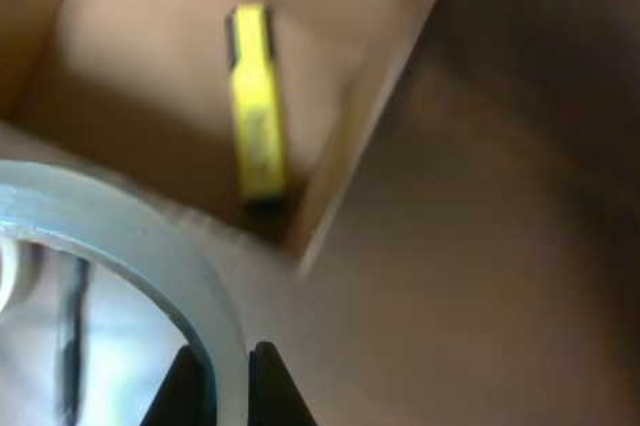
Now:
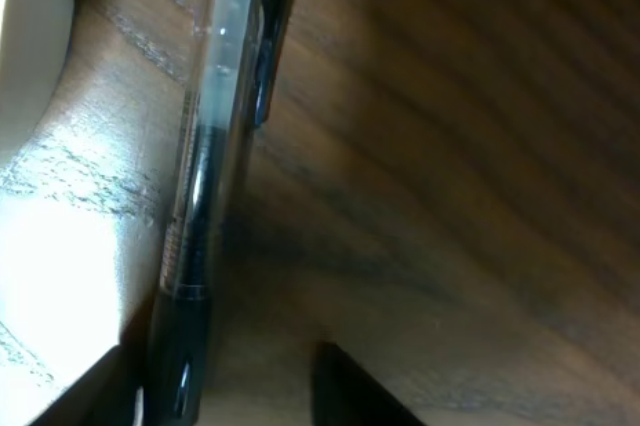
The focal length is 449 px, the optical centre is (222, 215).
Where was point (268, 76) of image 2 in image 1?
[84, 282]
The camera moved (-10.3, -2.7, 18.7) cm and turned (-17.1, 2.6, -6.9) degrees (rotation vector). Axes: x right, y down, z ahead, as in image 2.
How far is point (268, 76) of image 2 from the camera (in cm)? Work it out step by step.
In image 1: (84, 282)
Lens distortion: small
Corrected for the turn = (84, 282) rotated by (17.1, -2.6, 6.9) degrees = (61, 128)
Disparity in x = 61 - 268 = -207 px
Pixels from centre = 61 - 222 = -161 px
Depth = (focal length × move right - pixels from centre × move ahead) / disparity = (449 × (-10.3) - (-161) × 18.7) / (-207) = (-4624.7 - (-3010.7)) / (-207) = -1614 / (-207) = 7.8 cm
